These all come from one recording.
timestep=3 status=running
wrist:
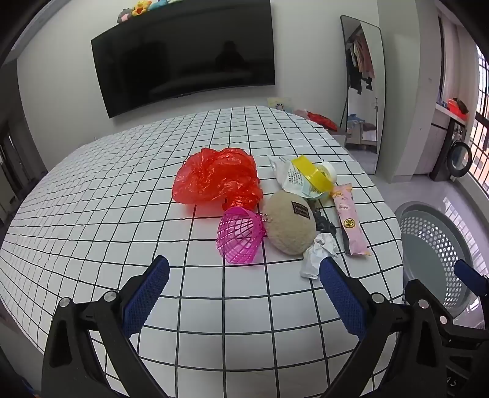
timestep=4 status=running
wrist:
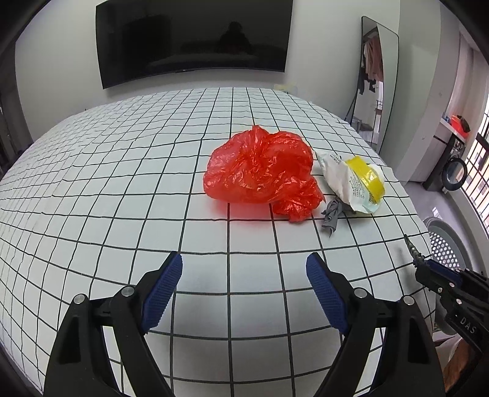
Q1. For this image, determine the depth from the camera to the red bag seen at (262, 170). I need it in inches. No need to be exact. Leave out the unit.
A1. 6

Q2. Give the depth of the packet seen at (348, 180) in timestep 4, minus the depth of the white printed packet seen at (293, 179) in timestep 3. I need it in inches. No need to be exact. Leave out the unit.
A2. -2

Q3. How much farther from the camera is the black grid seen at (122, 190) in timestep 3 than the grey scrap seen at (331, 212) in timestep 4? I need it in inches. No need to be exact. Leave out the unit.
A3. 6

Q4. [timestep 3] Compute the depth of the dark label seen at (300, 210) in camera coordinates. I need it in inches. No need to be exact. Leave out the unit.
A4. 8

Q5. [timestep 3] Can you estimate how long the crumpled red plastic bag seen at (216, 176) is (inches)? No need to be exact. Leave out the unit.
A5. 5

